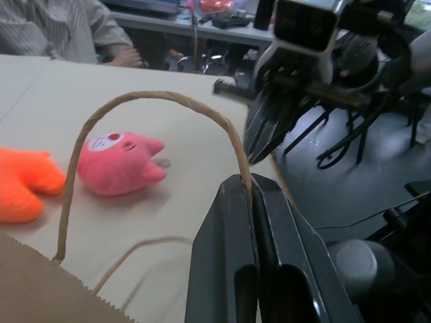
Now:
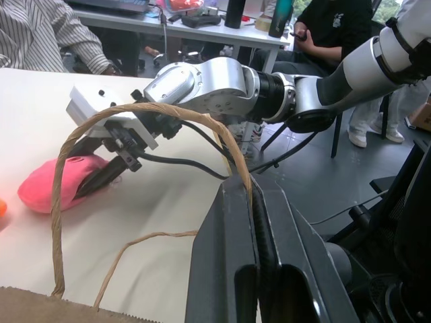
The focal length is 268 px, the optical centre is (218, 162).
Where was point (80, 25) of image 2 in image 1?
[116, 27]
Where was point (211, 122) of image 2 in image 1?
moved
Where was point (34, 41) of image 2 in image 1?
[72, 40]
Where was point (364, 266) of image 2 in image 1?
[408, 266]
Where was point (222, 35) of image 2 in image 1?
[250, 36]
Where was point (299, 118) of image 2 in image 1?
moved
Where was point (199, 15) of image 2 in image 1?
[229, 17]
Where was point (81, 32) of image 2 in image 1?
[117, 33]
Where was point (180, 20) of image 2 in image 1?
[210, 22]
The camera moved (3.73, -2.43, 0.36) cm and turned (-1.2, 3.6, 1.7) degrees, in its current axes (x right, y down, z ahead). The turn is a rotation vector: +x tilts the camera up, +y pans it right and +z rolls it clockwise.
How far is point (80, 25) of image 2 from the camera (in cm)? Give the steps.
In image 1: (116, 27)
Lens distortion: small
Without the rotation = (116, 27) rotated by (1.2, -3.6, -1.7) degrees = (91, 20)
Parallax in x = 91 - 80 = 11 px
Pixels from centre = 91 - 218 = -127 px
Depth = (focal length · move right - pixels from centre · move ahead) / parallax = (268 · 3.73 - (-127) · 0.36) / 11 = (999.64 - (-45.72)) / 11 = 1045.36 / 11 = 95.0 cm
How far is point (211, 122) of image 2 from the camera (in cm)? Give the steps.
In image 1: it moved, so can't triangulate
Estimated depth ≈ 9.6 cm
